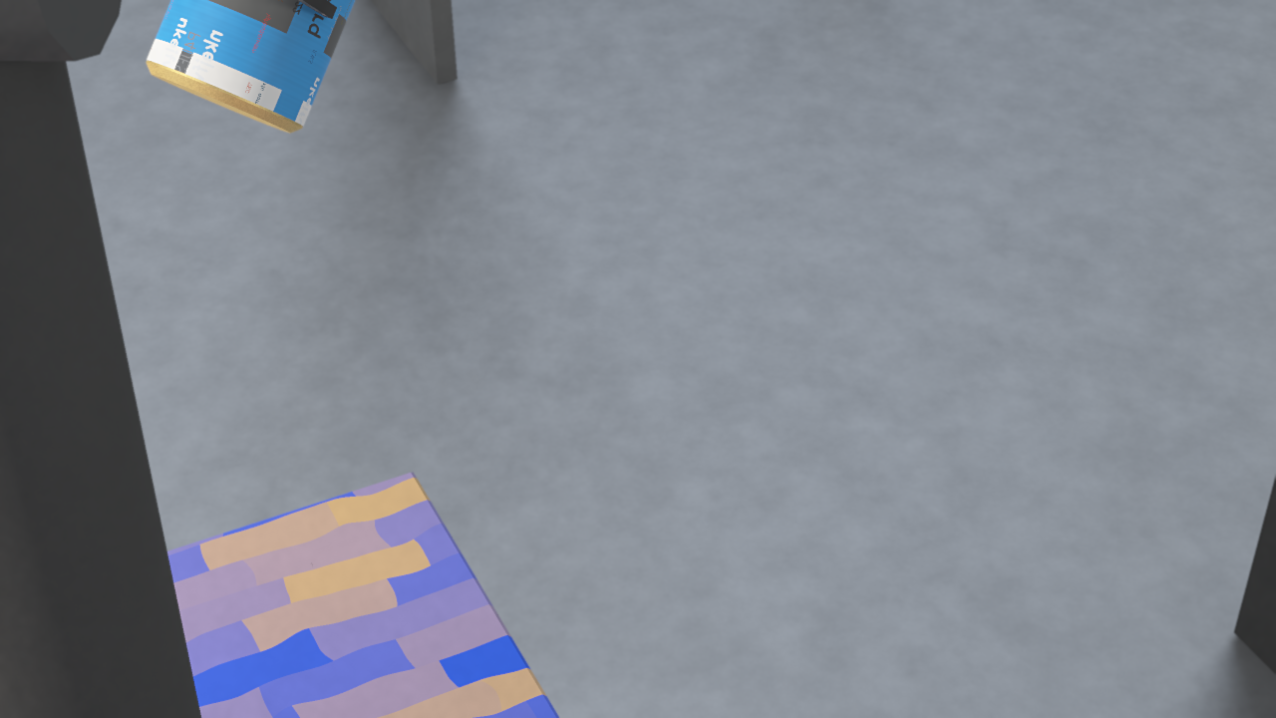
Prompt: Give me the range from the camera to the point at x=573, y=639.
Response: Around 2.1 metres

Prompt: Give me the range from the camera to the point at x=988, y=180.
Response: Around 2.8 metres

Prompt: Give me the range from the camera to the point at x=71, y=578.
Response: Around 0.6 metres

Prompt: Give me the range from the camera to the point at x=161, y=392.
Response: Around 2.4 metres

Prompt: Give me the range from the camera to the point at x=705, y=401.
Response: Around 2.4 metres

